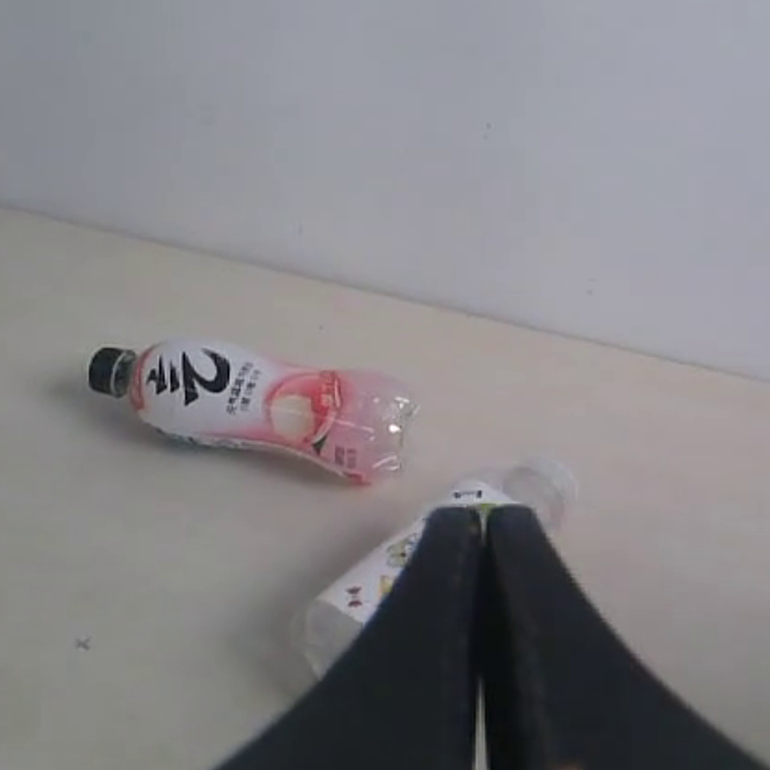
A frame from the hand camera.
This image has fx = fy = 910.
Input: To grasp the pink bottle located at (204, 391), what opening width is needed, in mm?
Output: 57 mm
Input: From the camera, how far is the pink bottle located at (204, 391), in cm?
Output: 54.7 cm
